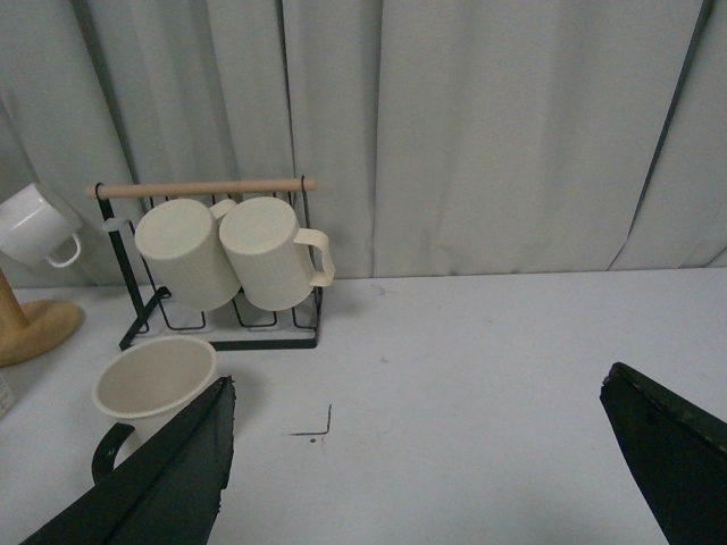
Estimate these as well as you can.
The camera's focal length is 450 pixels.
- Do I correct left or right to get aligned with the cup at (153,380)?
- Left.
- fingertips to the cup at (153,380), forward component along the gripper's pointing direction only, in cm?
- About 22.6 cm.
